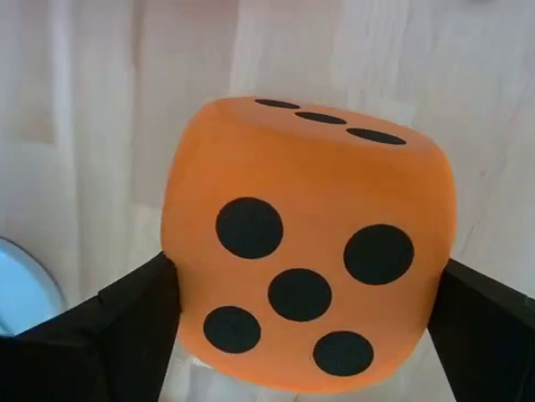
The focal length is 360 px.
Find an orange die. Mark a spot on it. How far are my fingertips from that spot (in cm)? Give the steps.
Where the fingertips would meet: at (292, 268), depth ≈ 11.0 cm
Orange die: at (308, 227), depth ≈ 8.6 cm
Forward = object depth − fingertip depth = 8.6 − 11.0 = -2.4 cm
Right of the fingertips ≈ 0.2 cm
Down from the fingertips ≈ -1.4 cm
Straight-line distance = √(forward² + right² + down²) = √((-2.4)² + 0.2² + (-1.4)²) = 2.8 cm
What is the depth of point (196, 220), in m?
0.090
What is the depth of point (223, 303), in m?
0.095
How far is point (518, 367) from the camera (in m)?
0.064
